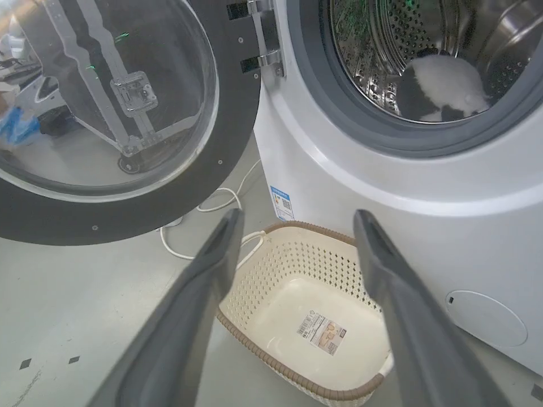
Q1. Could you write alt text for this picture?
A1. A gripper points down at a cream basket on a grey floor beside a white front-loading washing machine with its round door open.

Q2. Camera-to-pixel (174, 321) range? Report lengths in m. Tell me briefly.
A2. I'd say 0.067 meters.

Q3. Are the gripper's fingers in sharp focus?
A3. No, they look blurry.

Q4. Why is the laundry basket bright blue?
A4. It isn't; it's cream with a brown rim.

Q5. Of pixel (368, 194) and pixel (147, 241), which lies nearer to the camera? Tell me briefly.
A5. Looks like pixel (368, 194).

Q6. Please determine whether the door at (229, 130) is closer to the camera than pixel (482, 264). (Y/N)
A6. N

